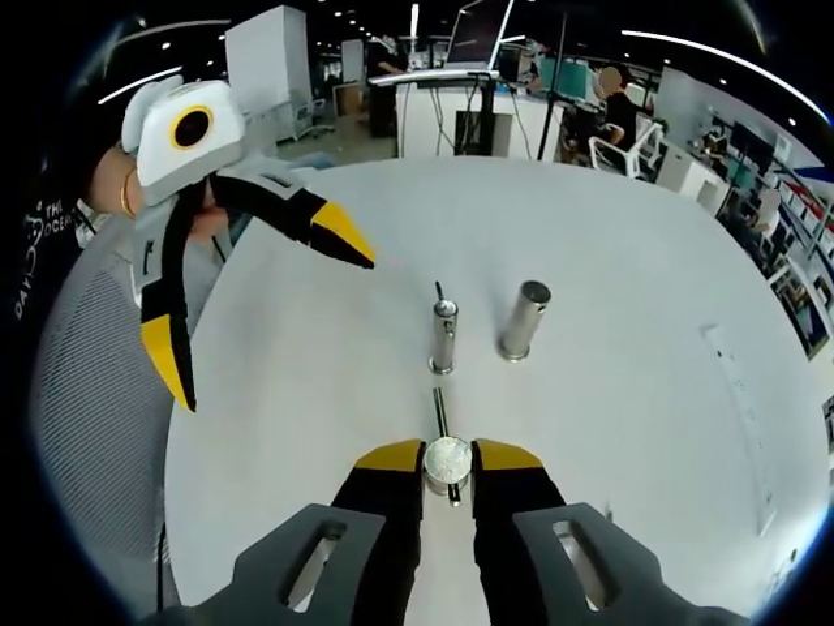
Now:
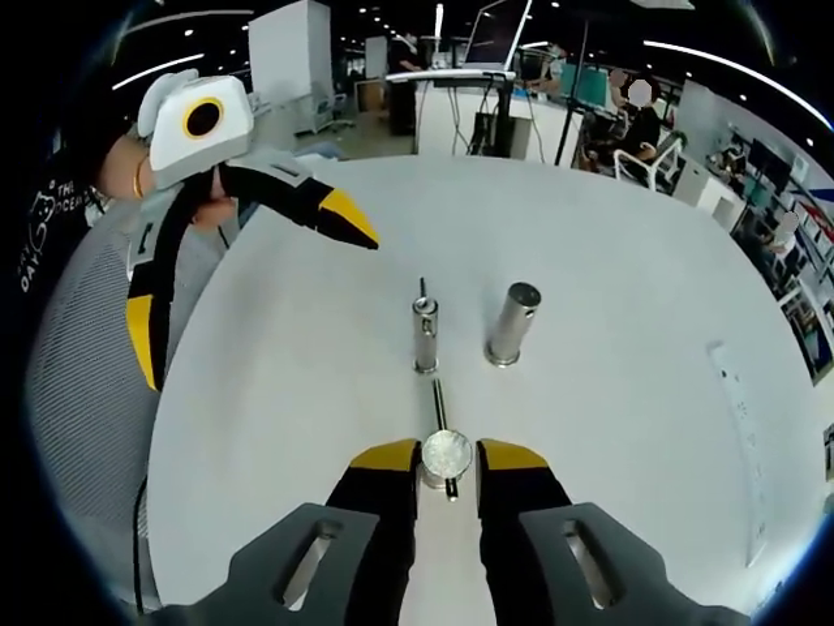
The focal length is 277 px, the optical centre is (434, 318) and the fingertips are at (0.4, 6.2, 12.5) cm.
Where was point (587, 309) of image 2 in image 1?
[589, 301]
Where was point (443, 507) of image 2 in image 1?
[449, 512]
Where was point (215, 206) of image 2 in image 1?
[209, 216]
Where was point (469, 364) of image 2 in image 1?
[481, 361]
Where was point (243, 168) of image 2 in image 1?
[233, 179]
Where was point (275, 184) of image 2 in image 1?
[266, 196]
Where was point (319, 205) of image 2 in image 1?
[311, 220]
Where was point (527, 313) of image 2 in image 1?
[539, 309]
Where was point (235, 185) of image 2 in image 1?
[226, 197]
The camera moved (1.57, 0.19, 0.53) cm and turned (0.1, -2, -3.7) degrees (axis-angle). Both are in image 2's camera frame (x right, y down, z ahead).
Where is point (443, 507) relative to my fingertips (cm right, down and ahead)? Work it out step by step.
Match in image 1: (449, 512)
Lens distortion: too large to triangulate
Depth by eye ≈ 13.4 cm
Right of the camera ≈ 0.6 cm
Down from the camera ≈ 11.1 cm
From the fingertips = (right, down, depth) - fingertips = (0.6, 11.1, 13.4) - (0.4, 6.2, 12.5) = (0.2, 4.9, 0.9) cm
Would closing now pinch that exact spot? no
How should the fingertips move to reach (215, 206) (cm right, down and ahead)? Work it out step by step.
Match in image 1: (209, 216)
Lens distortion: too large to triangulate
Depth by eye ≈ 15.3 cm
Right of the camera ≈ -17.2 cm
Down from the camera ≈ -8.7 cm
From the fingertips = (right, down, depth) - fingertips = (-17.2, -8.7, 15.3) - (0.4, 6.2, 12.5) = (-17.6, -14.9, 2.8) cm
Would closing now pinch that exact spot? no
